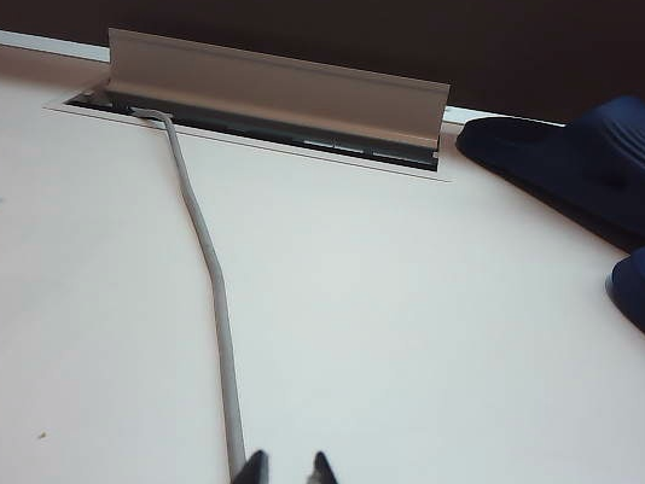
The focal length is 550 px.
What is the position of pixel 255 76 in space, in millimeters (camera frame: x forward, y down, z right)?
(597, -178, -72)

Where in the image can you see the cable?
(220, 313)

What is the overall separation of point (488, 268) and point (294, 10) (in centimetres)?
36.1

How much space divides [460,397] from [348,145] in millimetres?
327

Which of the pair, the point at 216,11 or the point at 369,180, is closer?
the point at 369,180

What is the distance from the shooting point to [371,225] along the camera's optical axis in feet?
1.391

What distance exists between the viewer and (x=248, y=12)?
597 millimetres

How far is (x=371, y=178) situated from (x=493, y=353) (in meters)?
0.223

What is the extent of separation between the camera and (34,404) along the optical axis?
257mm

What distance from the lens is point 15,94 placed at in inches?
22.37

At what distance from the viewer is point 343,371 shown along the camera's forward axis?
292 mm

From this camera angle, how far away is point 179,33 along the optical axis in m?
0.625

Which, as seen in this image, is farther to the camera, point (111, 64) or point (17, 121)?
point (111, 64)

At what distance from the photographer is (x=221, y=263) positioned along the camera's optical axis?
0.361 m

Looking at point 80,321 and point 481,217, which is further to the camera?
point 481,217

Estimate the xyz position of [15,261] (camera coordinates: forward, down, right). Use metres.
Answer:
(0.345, 0.012, -0.189)

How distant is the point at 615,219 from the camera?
0.429m

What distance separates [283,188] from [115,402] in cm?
24.0
